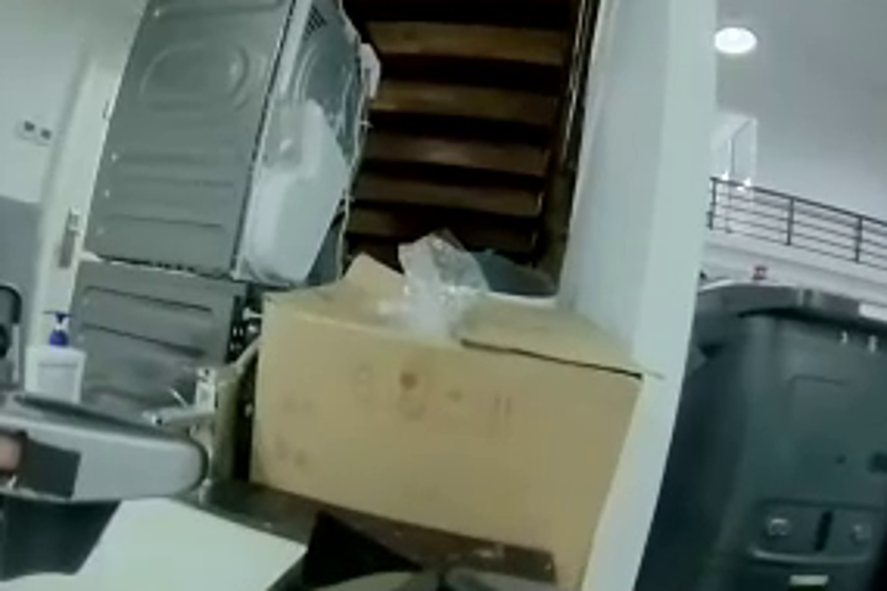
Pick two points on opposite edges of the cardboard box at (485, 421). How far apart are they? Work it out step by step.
Physical span: about 50.5 cm
Endpoints: (264, 348), (615, 465)
Span in the image = sqrt((615 - 264)^2 + (465 - 348)^2) = 370 px
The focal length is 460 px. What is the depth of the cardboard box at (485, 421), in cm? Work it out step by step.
Distance = focal length * physical span / span in the image = 460 * 50.5 / 370 = 62.8 cm
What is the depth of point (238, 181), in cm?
93.5
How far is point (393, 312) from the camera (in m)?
0.681
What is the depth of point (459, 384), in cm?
57.8
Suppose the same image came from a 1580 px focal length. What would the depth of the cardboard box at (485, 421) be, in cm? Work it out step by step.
Distance = focal length * physical span / span in the image = 1580 * 50.5 / 370 = 215.6 cm
